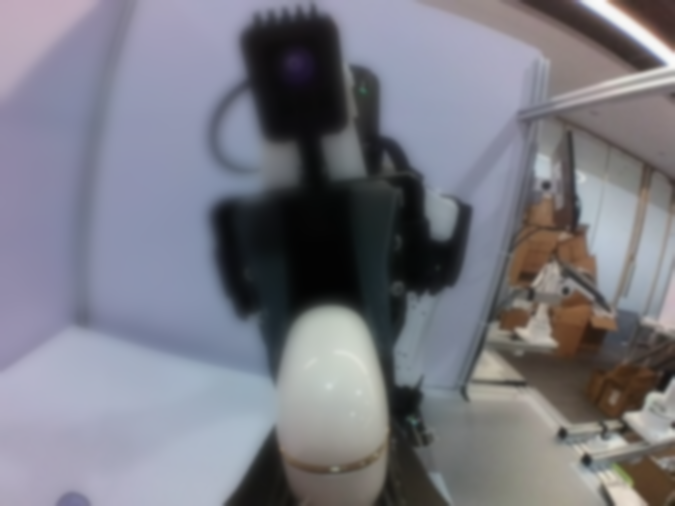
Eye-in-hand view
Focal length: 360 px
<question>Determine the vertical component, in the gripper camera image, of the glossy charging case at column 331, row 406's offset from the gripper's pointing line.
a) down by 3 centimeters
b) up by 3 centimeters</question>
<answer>b</answer>
